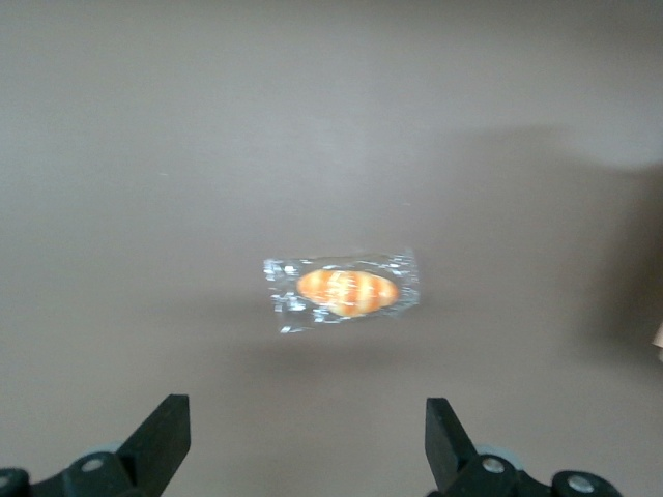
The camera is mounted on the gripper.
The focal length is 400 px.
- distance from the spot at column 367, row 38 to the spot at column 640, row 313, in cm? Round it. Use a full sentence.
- Between the spot at column 367, row 38 and the spot at column 640, row 313, the distance is 55 cm.
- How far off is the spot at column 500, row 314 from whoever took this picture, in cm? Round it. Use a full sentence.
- In this image, the depth of the spot at column 500, row 314 is roughly 57 cm.
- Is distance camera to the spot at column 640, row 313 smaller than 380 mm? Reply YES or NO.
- NO.
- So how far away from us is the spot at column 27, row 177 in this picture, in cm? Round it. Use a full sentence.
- The z-distance from the camera to the spot at column 27, row 177 is 53 cm.
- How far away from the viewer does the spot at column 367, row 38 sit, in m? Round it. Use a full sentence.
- The spot at column 367, row 38 lies at roughly 0.53 m from the camera.
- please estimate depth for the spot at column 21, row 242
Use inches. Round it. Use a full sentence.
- Looking through the camera, the spot at column 21, row 242 is about 21 in away.
